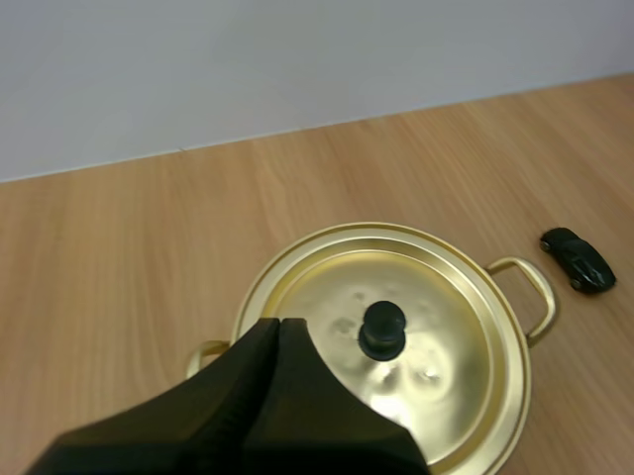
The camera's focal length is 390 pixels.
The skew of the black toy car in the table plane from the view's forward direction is 21 deg.
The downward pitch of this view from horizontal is 54 deg.
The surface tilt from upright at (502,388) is 61 deg.
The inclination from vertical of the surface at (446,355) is 82 deg.
